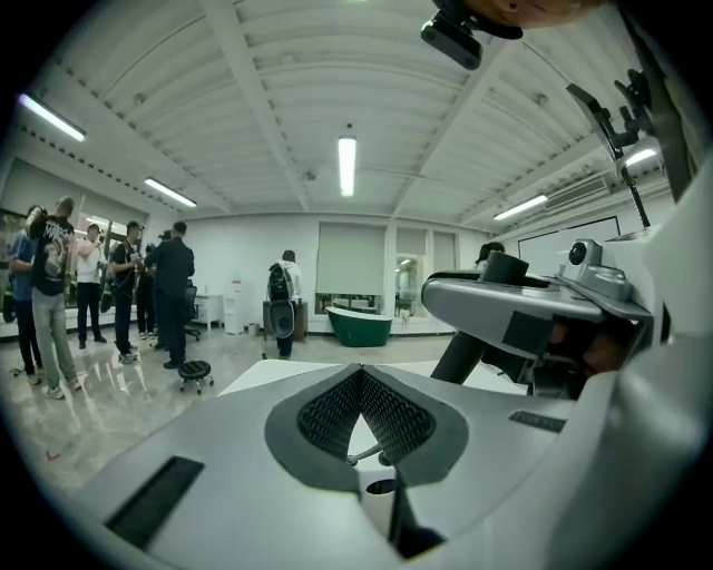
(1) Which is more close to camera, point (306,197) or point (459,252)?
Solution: Point (306,197) is nearer the lens.
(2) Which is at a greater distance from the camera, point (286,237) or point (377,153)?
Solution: Farther: point (286,237)
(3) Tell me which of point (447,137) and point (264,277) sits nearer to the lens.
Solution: Looks like point (447,137).
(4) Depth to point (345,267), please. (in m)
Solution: About 3.8 meters.
